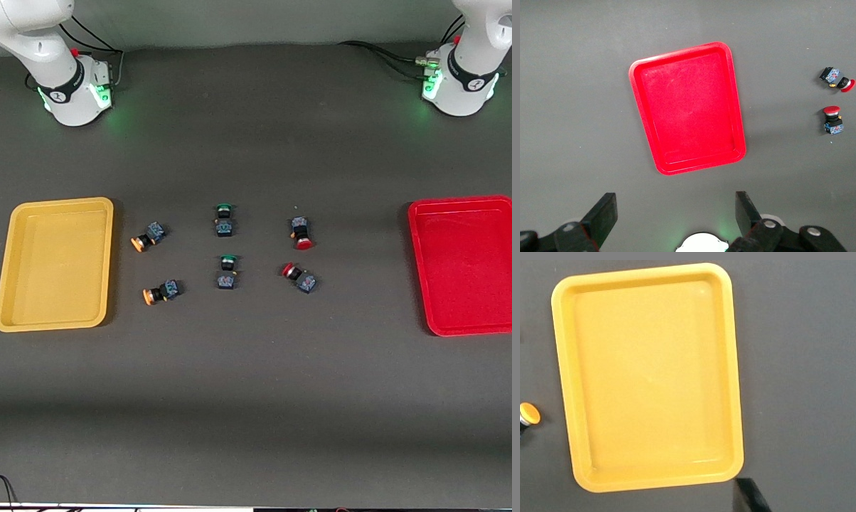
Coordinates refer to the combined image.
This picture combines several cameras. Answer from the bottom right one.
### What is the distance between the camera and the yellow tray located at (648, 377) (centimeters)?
about 58.8 centimeters

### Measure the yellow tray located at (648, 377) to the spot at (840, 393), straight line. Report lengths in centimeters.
about 30.5 centimeters

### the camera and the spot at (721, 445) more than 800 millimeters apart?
no

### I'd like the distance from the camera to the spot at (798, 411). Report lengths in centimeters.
about 62.5 centimeters

